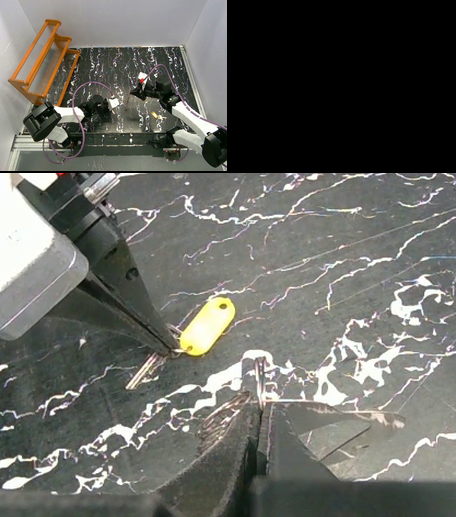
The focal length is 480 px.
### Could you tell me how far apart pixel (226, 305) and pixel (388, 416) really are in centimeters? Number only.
13.4

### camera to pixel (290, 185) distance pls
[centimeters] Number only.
38.1

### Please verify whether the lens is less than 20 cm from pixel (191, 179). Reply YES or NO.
NO.

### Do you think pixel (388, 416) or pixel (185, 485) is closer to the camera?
pixel (185, 485)

